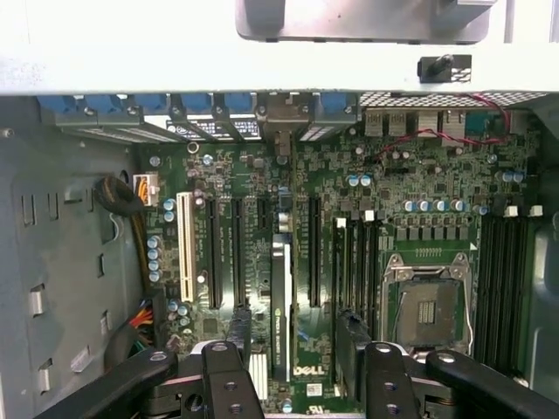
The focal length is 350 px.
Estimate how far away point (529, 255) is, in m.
0.287
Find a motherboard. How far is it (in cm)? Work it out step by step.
Pixel: (362, 220)
Endpoints: (150, 277), (502, 248)
Span in pixels = sqrt((502 - 150)^2 + (277 - 248)^2) = 353 px
Real span ≈ 28.9 cm
Distance from the camera = focal length * real span / span in pixels = 350 * 28.9 / 353 = 28.7 cm
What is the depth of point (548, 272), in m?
0.278
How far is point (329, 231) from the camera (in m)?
0.280
